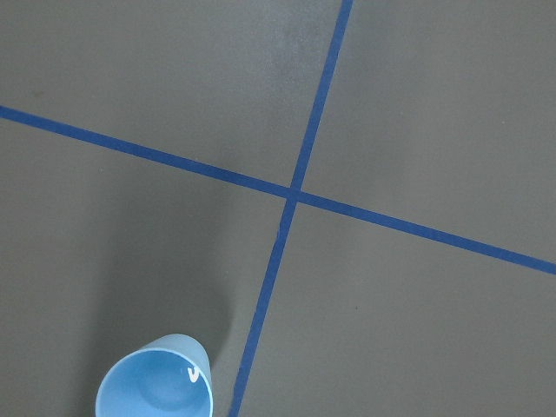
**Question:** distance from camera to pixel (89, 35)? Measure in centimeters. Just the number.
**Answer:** 36.4

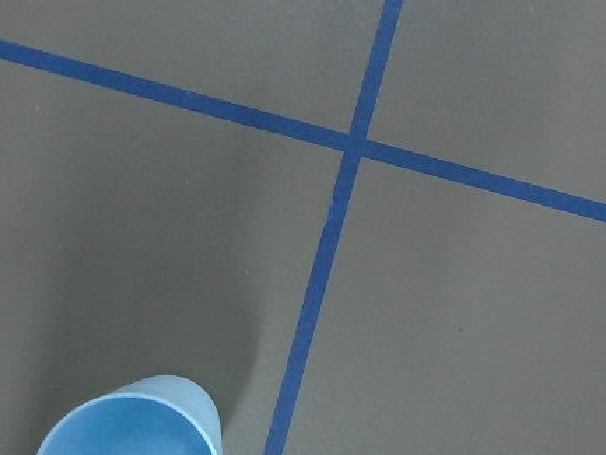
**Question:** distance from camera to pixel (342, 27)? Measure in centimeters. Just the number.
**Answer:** 36.2

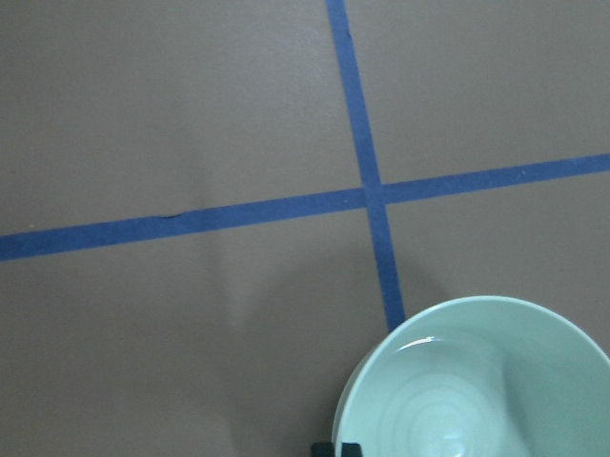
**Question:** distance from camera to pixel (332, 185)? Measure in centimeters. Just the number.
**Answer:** 21.0

